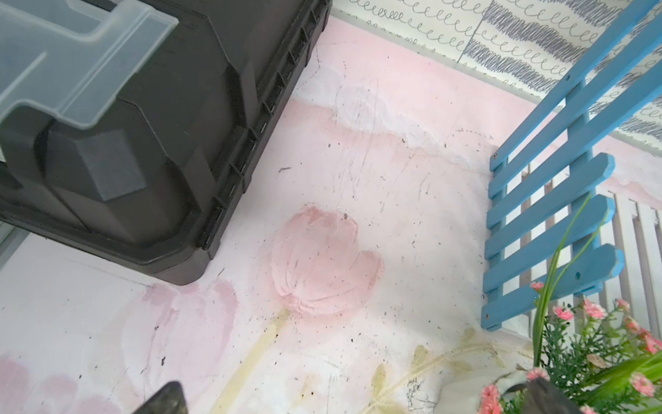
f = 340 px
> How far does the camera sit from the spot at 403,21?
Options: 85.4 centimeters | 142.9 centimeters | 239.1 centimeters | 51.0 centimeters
51.0 centimeters
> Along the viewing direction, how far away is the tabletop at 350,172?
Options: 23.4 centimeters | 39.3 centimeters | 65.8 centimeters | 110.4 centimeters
39.3 centimeters
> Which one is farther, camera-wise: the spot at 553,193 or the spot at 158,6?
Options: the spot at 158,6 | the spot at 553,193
the spot at 553,193
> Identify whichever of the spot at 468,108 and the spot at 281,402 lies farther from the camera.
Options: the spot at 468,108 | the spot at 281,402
the spot at 468,108
